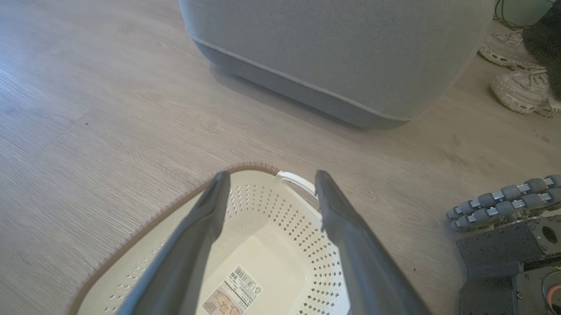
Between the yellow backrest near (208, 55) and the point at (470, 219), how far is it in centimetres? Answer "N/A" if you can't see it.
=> N/A
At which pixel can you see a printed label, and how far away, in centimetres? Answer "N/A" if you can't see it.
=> (232, 288), 35 centimeters
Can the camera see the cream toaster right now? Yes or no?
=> no
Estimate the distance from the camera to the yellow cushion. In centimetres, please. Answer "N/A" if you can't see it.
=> N/A
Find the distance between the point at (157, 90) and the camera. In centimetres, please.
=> approximately 57 centimeters
